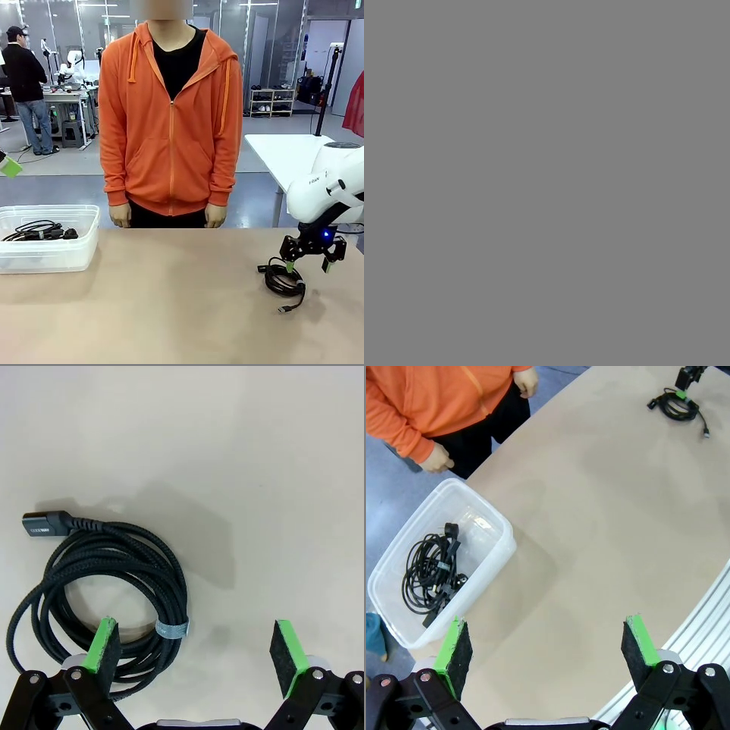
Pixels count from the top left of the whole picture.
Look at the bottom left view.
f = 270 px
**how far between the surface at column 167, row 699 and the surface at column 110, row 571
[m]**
I'd say 0.137 metres.

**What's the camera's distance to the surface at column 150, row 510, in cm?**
The camera is 16.6 centimetres from the surface at column 150, row 510.

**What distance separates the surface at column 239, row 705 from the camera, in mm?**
Close to 221 millimetres.

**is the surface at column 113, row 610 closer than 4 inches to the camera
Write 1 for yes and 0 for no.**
0

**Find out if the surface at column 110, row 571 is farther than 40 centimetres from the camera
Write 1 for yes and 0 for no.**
0

